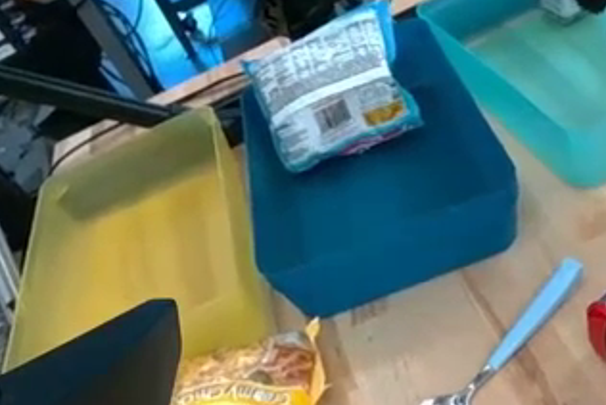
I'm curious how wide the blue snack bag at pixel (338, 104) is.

around 4.5 inches

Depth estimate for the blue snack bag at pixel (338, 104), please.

around 21.3 inches

